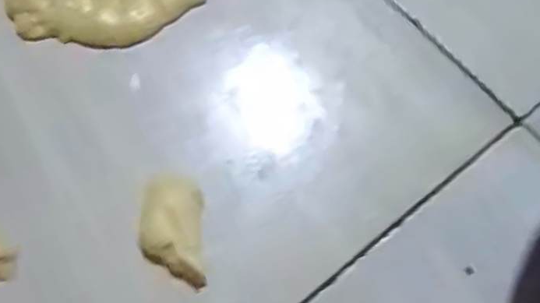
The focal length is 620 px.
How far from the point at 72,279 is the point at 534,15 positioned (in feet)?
2.00

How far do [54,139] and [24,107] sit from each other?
0.169 ft

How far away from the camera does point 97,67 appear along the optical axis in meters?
0.65

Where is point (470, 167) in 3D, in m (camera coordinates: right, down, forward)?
(0.156, 0.012, 0.500)

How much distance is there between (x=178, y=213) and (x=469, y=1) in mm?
424

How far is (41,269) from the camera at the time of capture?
737 mm

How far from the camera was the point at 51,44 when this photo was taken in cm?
62.2

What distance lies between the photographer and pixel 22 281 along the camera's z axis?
2.398ft

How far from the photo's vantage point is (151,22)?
534mm

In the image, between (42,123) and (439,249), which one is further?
(42,123)

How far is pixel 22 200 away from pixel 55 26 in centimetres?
26.1

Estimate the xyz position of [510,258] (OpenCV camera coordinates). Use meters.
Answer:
(0.175, 0.077, 0.474)

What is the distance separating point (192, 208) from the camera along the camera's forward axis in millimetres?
478

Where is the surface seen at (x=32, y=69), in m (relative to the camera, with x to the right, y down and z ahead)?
(-0.249, -0.086, 0.633)

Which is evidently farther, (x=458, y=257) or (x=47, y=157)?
(x=47, y=157)

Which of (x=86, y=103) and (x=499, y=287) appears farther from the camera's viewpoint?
(x=86, y=103)

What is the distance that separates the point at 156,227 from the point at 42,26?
0.707 feet

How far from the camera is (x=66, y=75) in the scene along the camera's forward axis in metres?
0.65

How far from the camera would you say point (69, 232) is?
0.73 m

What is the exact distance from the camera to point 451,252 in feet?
1.57

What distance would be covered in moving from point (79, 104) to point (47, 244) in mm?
182
